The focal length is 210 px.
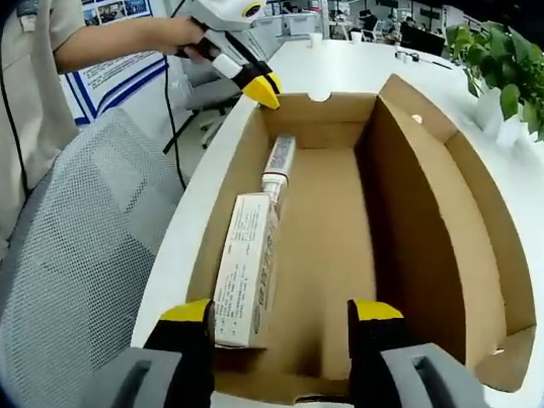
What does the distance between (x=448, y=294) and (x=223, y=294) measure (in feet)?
0.46

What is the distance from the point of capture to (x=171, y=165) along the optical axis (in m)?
0.30

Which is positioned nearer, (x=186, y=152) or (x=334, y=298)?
(x=334, y=298)

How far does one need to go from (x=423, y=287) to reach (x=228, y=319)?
0.436ft

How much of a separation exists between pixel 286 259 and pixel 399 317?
13.3cm

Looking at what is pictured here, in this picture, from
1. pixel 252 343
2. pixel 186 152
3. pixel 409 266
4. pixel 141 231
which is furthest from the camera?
pixel 186 152

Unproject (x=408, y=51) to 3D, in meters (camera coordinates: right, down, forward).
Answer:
(0.830, -0.961, 0.858)

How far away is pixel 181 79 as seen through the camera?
1.60 m

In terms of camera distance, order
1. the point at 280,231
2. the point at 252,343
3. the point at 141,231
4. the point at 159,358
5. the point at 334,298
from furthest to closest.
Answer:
the point at 141,231 → the point at 280,231 → the point at 334,298 → the point at 252,343 → the point at 159,358

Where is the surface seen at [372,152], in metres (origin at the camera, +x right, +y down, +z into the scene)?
(0.127, -0.066, 0.245)

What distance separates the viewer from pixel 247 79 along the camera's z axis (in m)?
0.21

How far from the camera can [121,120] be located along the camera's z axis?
0.22 m

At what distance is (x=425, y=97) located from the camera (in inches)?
8.09

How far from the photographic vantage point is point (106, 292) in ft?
0.60

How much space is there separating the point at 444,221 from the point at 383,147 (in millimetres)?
132

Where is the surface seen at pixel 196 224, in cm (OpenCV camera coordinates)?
(-9.2, 2.4, 24.7)

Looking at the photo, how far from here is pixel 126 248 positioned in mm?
225

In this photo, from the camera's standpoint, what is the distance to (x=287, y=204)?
24.0 cm

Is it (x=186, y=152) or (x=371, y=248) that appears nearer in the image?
(x=371, y=248)

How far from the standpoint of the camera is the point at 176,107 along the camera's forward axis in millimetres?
1836

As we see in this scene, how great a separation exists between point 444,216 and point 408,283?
0.06m

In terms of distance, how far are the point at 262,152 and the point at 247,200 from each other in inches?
4.00
